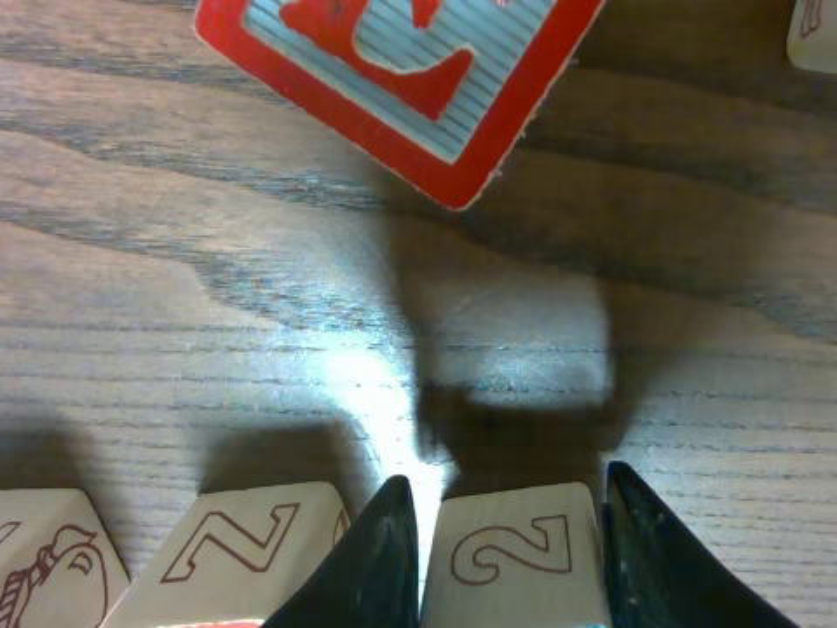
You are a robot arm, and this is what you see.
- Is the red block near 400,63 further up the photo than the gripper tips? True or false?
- True.
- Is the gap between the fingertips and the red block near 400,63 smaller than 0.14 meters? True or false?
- True.
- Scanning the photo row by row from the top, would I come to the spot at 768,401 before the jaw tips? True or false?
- True.
